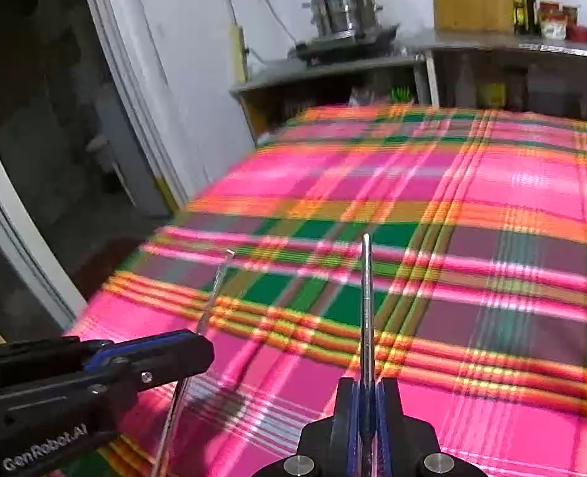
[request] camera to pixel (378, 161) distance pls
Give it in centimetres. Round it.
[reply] 42
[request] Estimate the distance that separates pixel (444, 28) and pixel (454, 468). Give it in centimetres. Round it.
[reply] 159
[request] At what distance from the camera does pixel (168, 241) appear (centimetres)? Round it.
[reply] 42
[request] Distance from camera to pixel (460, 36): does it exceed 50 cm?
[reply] yes
